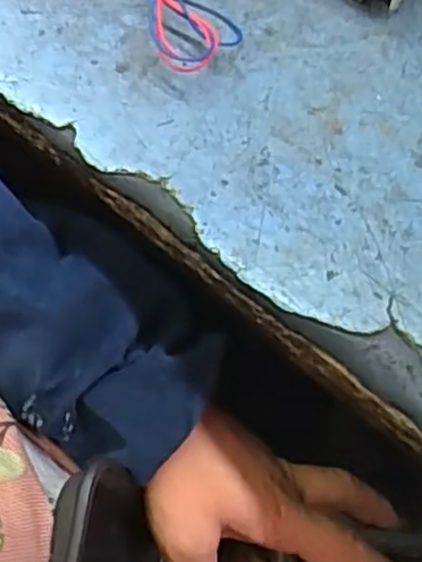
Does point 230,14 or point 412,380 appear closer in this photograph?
point 412,380

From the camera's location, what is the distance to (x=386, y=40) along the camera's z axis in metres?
0.329

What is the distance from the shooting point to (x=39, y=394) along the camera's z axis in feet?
1.034

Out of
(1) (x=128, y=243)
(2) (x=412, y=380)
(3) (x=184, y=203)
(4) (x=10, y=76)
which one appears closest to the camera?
(2) (x=412, y=380)

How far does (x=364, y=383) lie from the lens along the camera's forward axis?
0.259 meters

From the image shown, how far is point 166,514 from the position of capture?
32.8 centimetres

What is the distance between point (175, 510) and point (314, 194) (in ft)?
0.518

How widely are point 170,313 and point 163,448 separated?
67 millimetres

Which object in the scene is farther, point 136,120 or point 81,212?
point 81,212

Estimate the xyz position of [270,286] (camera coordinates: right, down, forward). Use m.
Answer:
(0.022, 0.002, 0.265)

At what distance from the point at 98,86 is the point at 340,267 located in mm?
138

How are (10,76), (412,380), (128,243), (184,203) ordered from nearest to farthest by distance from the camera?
(412,380) < (184,203) < (10,76) < (128,243)

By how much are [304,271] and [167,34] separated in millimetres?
140

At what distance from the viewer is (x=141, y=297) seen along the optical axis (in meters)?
0.348

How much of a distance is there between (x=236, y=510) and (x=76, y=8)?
25.5 centimetres

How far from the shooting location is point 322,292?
0.265 m

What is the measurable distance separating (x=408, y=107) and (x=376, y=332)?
0.356 ft

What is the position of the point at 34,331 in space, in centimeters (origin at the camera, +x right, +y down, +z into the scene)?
(-7.7, 2.2, 30.4)

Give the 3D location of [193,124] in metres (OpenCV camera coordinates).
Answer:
(-0.008, -0.068, 0.302)

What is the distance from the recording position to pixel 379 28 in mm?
332

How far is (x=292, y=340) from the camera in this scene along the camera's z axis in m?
0.272

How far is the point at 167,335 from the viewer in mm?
340

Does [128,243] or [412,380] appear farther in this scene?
[128,243]
